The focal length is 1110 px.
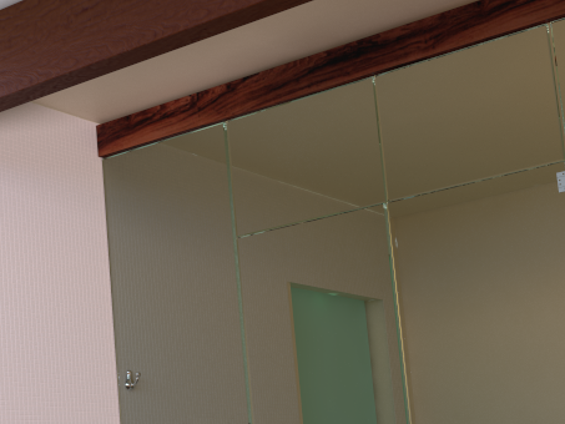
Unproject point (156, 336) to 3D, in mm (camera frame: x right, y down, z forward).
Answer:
(-505, 500, 4487)

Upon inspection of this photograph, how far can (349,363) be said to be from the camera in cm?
392

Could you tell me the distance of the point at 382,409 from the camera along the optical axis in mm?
3802

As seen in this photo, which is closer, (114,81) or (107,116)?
(114,81)

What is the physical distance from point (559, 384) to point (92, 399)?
6.34ft

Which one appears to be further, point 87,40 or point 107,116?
point 107,116

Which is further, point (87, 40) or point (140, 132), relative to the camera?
point (140, 132)

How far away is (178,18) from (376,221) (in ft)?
3.59

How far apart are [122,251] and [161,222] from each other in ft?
0.76

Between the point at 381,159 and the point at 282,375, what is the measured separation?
874 mm

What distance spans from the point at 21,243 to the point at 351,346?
1.36m

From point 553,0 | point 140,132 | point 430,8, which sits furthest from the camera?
point 140,132

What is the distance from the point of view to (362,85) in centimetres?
412

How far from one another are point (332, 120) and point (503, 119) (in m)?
0.70

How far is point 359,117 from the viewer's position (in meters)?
4.10

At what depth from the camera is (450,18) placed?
3935mm

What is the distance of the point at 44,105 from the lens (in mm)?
4663

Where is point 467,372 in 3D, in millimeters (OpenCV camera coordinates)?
(615, 531, 3631)

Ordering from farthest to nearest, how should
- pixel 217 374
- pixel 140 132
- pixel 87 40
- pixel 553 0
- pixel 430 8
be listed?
1. pixel 140 132
2. pixel 217 374
3. pixel 430 8
4. pixel 553 0
5. pixel 87 40

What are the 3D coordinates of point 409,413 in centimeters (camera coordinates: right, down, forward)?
(43, 69, 373)

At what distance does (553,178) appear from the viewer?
11.8 ft

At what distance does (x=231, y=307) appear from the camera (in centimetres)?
428

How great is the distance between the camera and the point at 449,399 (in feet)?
12.0
